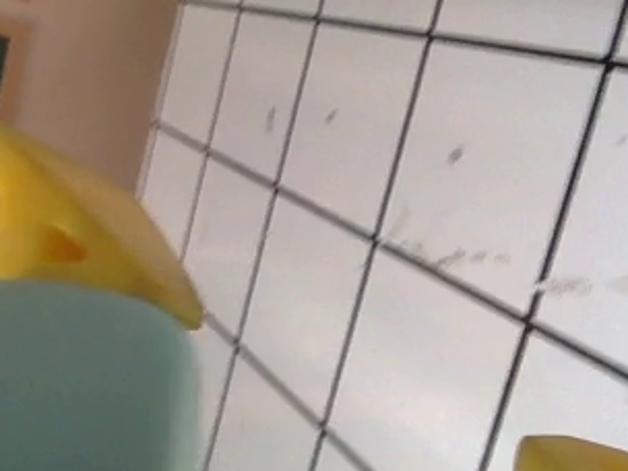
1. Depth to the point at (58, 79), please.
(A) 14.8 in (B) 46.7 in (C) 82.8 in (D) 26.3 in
D
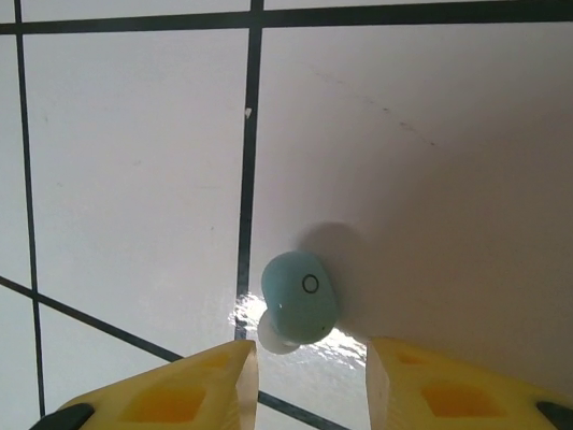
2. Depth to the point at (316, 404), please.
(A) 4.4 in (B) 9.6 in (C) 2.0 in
A
